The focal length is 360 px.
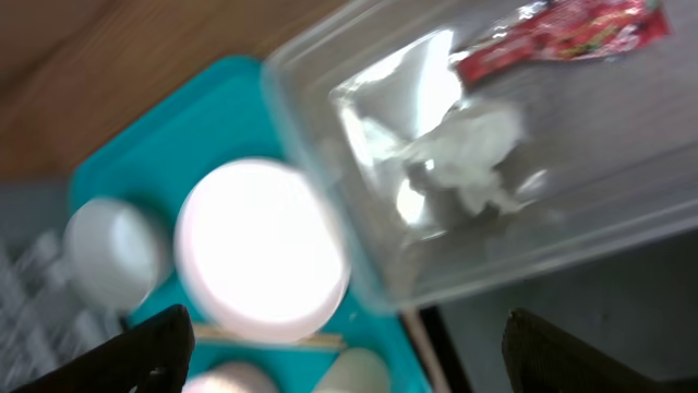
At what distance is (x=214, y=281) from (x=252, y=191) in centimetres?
11.1

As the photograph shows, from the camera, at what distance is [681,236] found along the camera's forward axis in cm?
25.6

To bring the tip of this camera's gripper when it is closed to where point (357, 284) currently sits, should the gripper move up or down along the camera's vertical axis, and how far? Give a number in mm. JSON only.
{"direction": "down", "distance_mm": 49}

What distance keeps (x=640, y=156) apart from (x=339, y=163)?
0.751 ft

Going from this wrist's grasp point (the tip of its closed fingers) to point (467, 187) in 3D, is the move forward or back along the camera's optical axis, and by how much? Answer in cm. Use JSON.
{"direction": "forward", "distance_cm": 17.7}

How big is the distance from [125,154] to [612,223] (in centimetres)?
47.2

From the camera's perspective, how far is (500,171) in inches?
11.12

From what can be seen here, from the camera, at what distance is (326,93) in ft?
1.025

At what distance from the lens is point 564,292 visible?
0.941 ft

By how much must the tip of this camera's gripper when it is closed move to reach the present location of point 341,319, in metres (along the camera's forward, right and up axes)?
(0.255, -0.004, -0.088)

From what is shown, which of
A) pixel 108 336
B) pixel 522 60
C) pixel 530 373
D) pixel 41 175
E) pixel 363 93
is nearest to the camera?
pixel 530 373

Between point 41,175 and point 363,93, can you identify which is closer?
point 363,93

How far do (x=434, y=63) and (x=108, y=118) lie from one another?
362 millimetres

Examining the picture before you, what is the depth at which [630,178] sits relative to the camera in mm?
258

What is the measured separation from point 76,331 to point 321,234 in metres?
0.290

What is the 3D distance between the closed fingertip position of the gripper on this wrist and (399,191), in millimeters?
225

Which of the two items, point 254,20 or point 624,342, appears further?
point 254,20

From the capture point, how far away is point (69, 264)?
38.5 cm

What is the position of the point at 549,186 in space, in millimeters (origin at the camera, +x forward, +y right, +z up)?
(277, 160, 7)

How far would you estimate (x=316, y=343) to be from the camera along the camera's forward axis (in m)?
0.359

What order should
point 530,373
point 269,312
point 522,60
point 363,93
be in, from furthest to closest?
point 269,312, point 363,93, point 522,60, point 530,373

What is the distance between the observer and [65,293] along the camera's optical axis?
0.379m

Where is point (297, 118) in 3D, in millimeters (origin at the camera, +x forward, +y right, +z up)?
(325, -45, 70)

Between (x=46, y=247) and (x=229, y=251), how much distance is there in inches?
7.97

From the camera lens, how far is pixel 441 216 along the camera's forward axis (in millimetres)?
304

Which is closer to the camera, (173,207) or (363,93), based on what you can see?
(363,93)

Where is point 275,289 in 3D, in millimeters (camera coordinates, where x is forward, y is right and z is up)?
(363, -72, -97)
